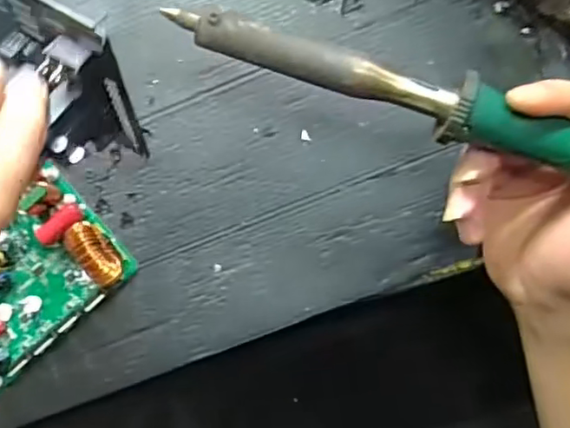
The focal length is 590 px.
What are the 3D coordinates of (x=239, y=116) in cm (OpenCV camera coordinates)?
(-2.9, -5.7, 35.1)

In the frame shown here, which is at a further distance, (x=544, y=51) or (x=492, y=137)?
(x=544, y=51)

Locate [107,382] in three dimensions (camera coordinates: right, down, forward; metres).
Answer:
(-0.110, 0.103, 0.344)

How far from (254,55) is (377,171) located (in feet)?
0.376

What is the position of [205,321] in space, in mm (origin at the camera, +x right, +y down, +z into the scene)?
(-49, 65, 347)

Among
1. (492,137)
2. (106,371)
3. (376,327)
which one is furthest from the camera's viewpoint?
(376,327)

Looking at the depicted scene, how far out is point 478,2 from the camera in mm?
360

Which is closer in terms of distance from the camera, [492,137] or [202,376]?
[492,137]

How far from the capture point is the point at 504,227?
33.9cm

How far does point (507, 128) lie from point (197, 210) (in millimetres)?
172

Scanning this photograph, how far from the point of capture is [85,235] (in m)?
0.307

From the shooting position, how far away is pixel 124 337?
0.345 m

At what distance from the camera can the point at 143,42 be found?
34.6cm

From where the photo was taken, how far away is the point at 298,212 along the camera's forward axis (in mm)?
354

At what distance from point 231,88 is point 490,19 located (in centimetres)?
15.3

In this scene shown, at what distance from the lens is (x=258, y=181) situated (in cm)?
35.2

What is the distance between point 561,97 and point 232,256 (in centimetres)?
18.4

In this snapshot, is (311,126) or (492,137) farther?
(311,126)

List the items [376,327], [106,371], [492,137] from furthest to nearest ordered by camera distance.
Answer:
[376,327]
[106,371]
[492,137]

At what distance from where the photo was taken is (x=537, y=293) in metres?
0.314

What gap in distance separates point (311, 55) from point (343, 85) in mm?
19

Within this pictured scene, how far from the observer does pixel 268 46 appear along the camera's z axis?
0.887ft

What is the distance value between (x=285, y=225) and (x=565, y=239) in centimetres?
14.4
